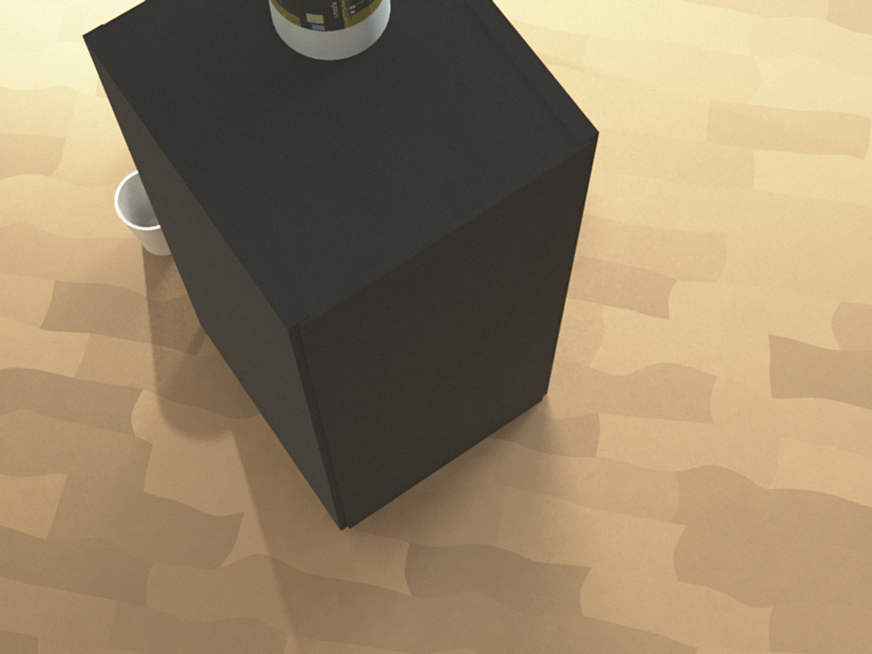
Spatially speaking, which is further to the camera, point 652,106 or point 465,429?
point 652,106

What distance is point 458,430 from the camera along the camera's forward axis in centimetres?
159.3

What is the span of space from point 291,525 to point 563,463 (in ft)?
0.96

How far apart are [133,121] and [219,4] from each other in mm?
108

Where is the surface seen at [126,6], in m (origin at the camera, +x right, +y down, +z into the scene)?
(-0.365, -0.378, 1.879)

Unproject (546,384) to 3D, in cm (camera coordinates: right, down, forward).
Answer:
(11.7, 6.1, 167.6)

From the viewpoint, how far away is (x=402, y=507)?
1668 millimetres

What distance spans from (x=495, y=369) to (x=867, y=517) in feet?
1.51

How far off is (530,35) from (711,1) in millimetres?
218

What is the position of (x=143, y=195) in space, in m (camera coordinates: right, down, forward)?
(-0.319, -0.143, 1.737)

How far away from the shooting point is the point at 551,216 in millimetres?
1220

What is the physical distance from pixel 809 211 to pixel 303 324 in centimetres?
86.9

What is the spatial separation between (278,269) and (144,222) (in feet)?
2.32

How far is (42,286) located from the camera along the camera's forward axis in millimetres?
1756

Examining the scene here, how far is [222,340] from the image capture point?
1.60 meters

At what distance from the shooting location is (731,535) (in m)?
1.66

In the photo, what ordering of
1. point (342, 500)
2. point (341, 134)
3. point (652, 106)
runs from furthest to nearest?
point (652, 106) → point (342, 500) → point (341, 134)

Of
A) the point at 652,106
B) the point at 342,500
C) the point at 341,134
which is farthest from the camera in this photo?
the point at 652,106

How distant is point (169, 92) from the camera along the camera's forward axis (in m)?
1.15

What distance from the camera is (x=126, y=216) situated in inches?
67.41

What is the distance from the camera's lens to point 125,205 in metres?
1.71

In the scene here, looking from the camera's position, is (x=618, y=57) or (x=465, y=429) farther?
(x=618, y=57)

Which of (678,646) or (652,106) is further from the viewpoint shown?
(652,106)
